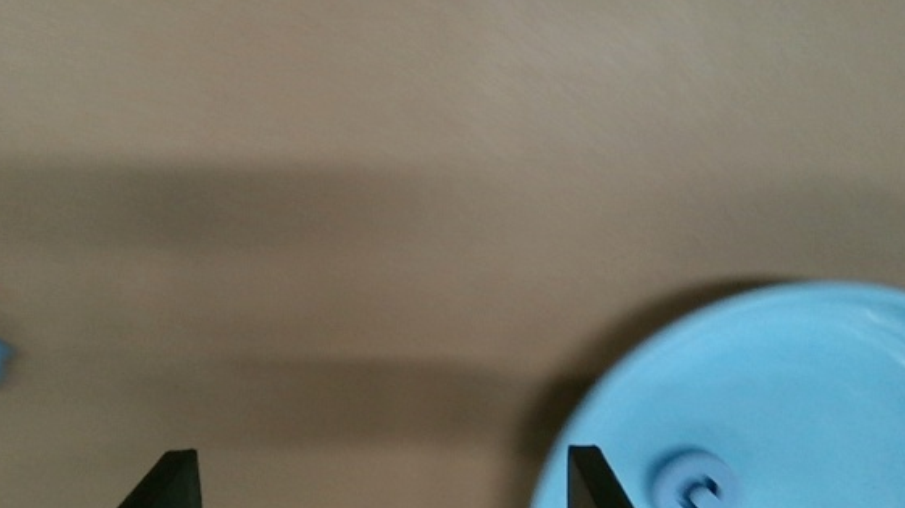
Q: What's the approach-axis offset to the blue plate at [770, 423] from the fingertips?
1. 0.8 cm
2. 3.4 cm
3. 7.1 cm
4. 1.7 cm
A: 3. 7.1 cm
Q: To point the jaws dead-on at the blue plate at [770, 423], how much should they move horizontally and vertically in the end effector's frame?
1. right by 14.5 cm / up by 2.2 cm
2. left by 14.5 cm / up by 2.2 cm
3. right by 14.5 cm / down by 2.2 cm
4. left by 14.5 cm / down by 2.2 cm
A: 3. right by 14.5 cm / down by 2.2 cm
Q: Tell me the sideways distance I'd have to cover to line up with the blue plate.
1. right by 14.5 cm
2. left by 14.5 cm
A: 1. right by 14.5 cm
